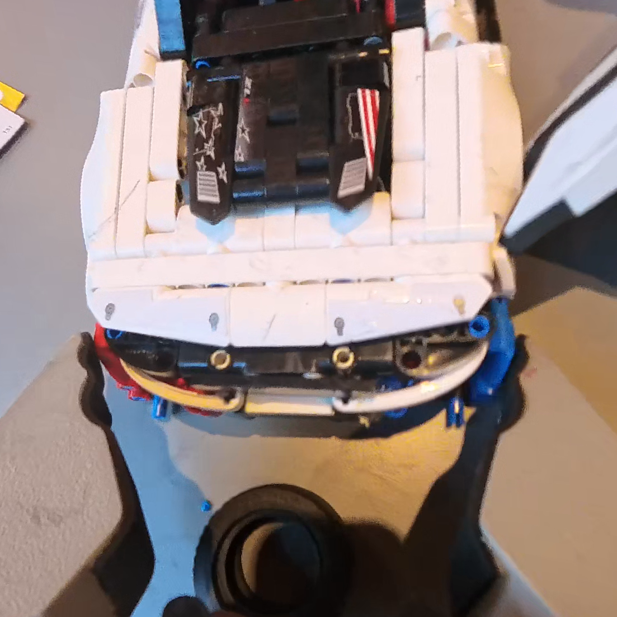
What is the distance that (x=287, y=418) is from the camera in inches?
5.78

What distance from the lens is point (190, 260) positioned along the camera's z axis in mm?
119

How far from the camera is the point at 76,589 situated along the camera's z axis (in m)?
0.06

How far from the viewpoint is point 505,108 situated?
122 mm

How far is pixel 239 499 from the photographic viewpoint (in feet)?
0.39

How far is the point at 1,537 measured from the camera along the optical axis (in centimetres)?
6.4

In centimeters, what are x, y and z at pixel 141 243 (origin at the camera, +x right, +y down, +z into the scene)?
(-4.4, -1.6, 12.1)

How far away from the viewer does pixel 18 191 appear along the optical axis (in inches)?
7.78

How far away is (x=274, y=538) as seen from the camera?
0.437 ft

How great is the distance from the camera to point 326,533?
112 mm
